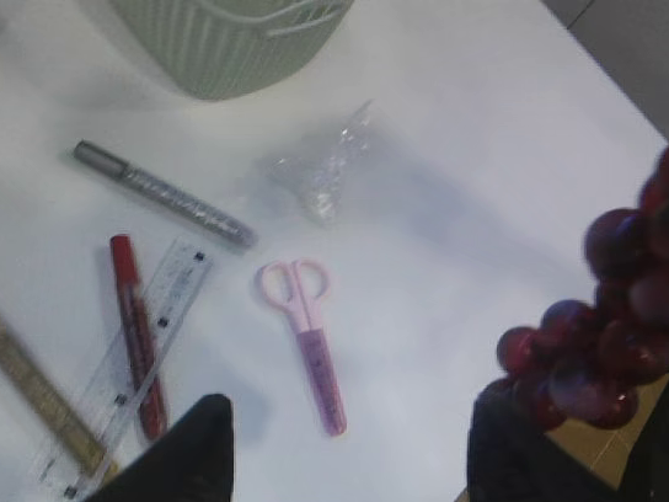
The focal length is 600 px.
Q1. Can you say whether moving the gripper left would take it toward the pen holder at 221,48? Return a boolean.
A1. true

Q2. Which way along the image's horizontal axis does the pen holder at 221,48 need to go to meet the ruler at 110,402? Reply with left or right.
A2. left

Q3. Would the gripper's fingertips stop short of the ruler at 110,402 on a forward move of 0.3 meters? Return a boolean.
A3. false

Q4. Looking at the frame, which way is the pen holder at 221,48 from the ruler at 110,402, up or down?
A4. up

